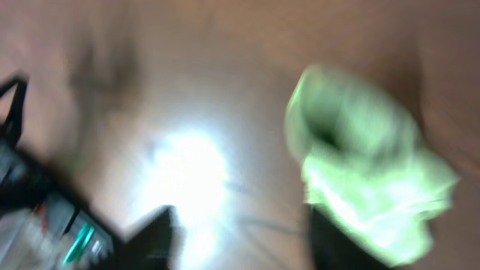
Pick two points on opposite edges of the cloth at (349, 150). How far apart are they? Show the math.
Physical size ≈ 23.6 cm
Opposite edges: (290, 100), (430, 218)
Apparent size = √((430 − 290)² + (218 − 100)²) = 183 px
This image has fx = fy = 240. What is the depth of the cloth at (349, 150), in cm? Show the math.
Depth = focal length × physical size / apparent size = 240 × 23.6 / 183 = 31.0 cm
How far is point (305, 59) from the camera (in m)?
0.340
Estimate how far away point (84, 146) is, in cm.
43.8
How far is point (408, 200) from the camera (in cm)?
30.5
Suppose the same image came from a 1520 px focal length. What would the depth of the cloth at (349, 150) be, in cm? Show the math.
Depth = focal length × physical size / apparent size = 1520 × 23.6 / 183 = 196.0 cm
